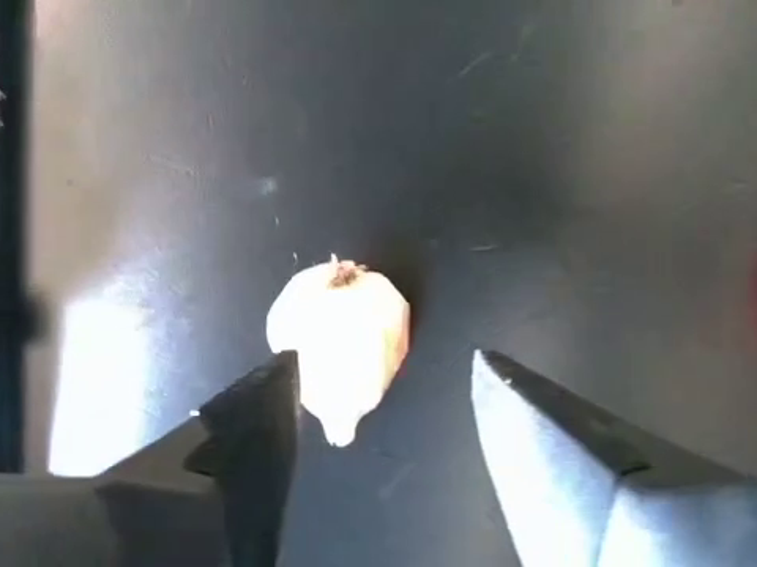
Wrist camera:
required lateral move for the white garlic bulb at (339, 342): left
